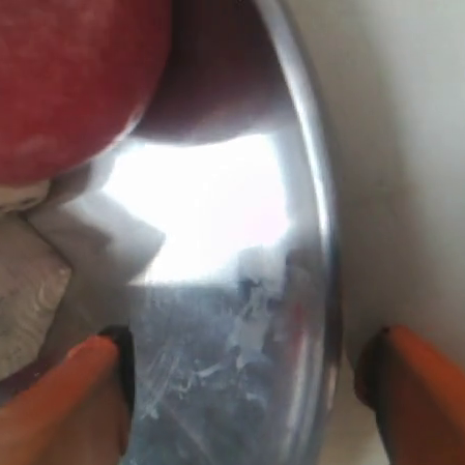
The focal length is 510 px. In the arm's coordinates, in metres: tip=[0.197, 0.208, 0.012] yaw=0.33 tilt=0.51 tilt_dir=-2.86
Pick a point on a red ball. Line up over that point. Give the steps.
Red ball: at (34, 73)
Going straight down, the gripper lands at: (289, 329)
Error right in the picture ≈ -0.034 m
Error up in the picture ≈ 0.064 m
Picture right, in the arm's axes = (cos(yaw), sin(yaw)) = (cos(0.33), sin(0.33)) = (0.946, 0.324)
Picture up, in the arm's axes = (-sin(yaw), cos(yaw)) = (-0.324, 0.946)
Move = error right × picture right + error up × picture up = -0.034 × (0.946, 0.324) + 0.064 × (-0.324, 0.946) = (-0.053, 0.050) m
Target = tip + move = (0.197, 0.208) + (-0.053, 0.050) = (0.144, 0.258) m
Length of the move = √((-0.053)² + 0.050²) = 0.073 m
Lined up already (within 0.02 m)? 0.073 ≥ 0.02, so no
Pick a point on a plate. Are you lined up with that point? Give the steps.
Plate: at (210, 405)
Going straight down, the gripper lands at: (289, 329)
Error right in the picture ≈ -0.024 m
Error up in the picture ≈ -0.034 m
Picture right, in the arm's axes = (cos(yaw), sin(yaw)) = (cos(0.33), sin(0.33)) = (0.946, 0.324)
Picture up, in the arm's axes = (-sin(yaw), cos(yaw)) = (-0.324, 0.946)
Move = error right × picture right + error up × picture up = -0.024 × (0.946, 0.324) + (-0.034) × (-0.324, 0.946) = (-0.012, -0.040) m
Target = tip + move = (0.197, 0.208) + (-0.012, -0.040) = (0.185, 0.168) m
Length of the move = √((-0.012)² + (-0.040)²) = 0.042 m
Lined up (within 0.02 m)? 0.042 ≥ 0.02, so no
